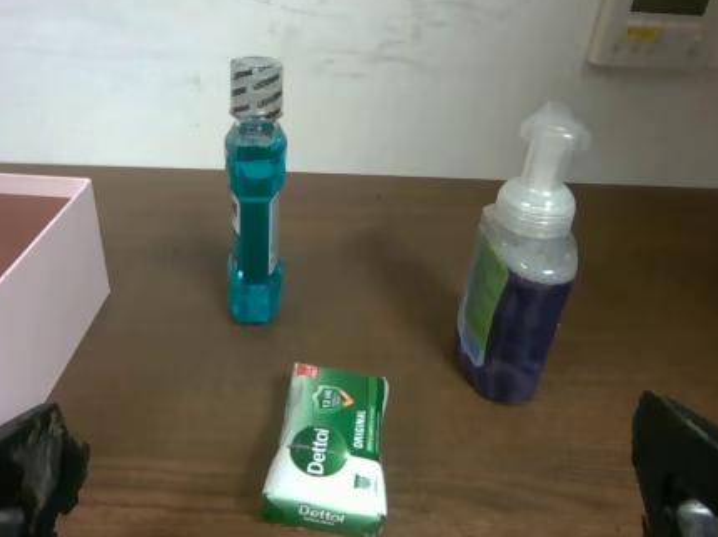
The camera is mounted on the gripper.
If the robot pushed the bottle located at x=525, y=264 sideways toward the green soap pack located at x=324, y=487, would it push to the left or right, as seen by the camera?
left
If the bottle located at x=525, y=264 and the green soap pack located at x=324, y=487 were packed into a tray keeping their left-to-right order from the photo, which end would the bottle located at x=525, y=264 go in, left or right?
right
